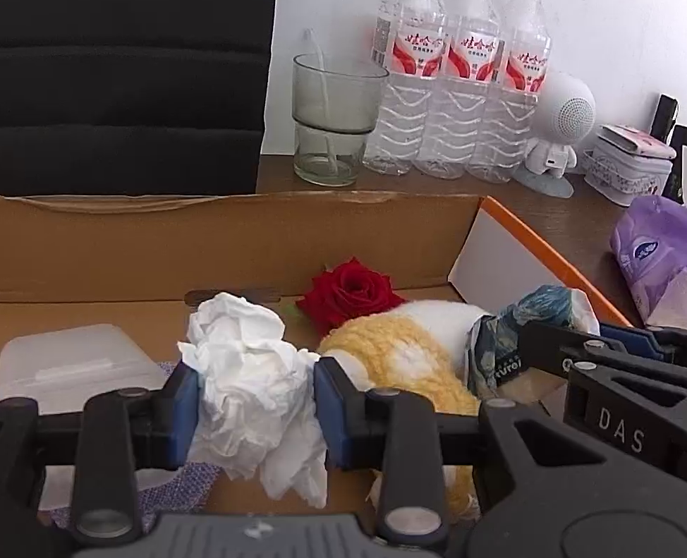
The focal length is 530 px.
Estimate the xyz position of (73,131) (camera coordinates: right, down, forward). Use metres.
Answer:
(-0.203, -0.111, 0.350)

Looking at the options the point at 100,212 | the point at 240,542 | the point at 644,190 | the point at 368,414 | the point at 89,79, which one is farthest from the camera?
the point at 644,190

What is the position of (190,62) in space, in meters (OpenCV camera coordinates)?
(-0.109, -0.158, 0.348)

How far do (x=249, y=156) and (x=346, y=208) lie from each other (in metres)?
0.13

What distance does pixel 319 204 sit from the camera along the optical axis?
0.30 metres

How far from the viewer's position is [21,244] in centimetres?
25.4

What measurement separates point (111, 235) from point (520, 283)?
0.24m

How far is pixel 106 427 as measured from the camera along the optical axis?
0.08m

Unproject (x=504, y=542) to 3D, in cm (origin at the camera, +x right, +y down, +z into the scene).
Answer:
(2.1, 3.3, 5.8)

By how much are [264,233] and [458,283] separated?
14.2 cm

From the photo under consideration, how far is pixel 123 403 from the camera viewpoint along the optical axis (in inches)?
3.55

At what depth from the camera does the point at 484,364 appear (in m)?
0.23

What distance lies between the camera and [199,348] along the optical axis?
0.14 m

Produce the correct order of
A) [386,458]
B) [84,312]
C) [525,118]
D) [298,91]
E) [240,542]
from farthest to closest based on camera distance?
[525,118] → [298,91] → [84,312] → [386,458] → [240,542]

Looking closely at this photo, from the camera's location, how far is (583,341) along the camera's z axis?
18.5 cm

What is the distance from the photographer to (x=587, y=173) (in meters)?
0.63

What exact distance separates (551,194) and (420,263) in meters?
0.30

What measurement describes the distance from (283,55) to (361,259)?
0.830ft

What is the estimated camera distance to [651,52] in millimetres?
582

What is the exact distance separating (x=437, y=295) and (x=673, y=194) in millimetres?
489

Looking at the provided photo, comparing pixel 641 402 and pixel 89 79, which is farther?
pixel 89 79

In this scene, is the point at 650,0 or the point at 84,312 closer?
the point at 84,312

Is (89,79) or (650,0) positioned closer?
(89,79)
